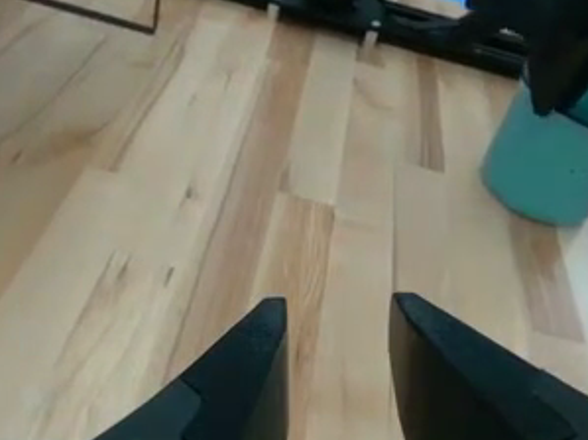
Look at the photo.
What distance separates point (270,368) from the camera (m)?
Somewhere near 0.08 metres.
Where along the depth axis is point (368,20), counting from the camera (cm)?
67 centimetres or so.
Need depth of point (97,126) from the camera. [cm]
About 47 centimetres.
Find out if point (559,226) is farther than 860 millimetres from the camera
No
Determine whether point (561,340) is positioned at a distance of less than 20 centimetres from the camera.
No
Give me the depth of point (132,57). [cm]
That's 55 centimetres.
